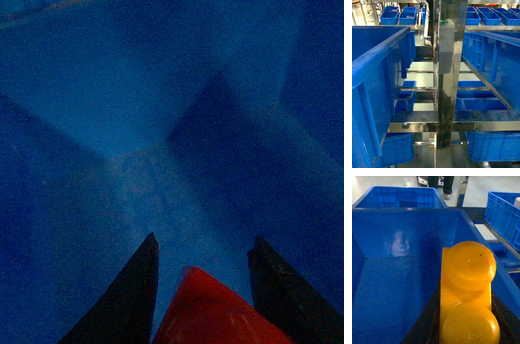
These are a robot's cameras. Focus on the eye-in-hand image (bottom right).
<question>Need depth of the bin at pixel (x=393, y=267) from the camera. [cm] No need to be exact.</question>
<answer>48 cm.</answer>
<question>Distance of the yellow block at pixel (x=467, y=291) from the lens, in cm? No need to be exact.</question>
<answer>7 cm.</answer>
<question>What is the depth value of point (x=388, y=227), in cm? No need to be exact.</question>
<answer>45 cm.</answer>
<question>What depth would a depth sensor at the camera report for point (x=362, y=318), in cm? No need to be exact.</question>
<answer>36 cm.</answer>
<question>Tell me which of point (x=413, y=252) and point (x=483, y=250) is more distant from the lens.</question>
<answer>Point (x=413, y=252).</answer>
